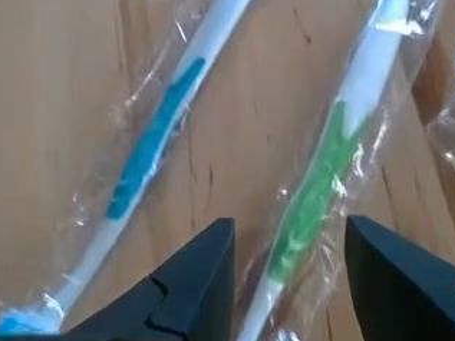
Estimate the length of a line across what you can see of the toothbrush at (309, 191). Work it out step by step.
Physical size ≈ 1.1 cm
Edge pixels: (298, 186), (331, 200)
Size in the image = √((331 - 298)² + (200 - 186)²) = 36 px
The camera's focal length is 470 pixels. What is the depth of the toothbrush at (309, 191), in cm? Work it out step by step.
Distance = focal length · physical size / size in the image = 470 · 1.1 / 36 = 14.4 cm
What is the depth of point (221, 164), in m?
0.155
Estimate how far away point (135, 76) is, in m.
0.168
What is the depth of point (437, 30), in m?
0.168
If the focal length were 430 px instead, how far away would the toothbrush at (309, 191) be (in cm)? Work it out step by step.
Distance = focal length · physical size / size in the image = 430 · 1.1 / 36 = 13.1 cm
